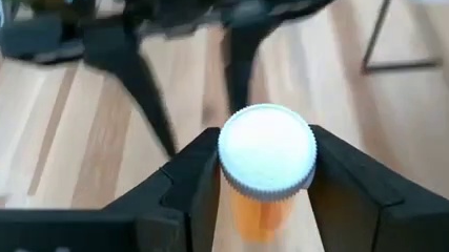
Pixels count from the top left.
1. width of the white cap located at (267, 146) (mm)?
26 mm
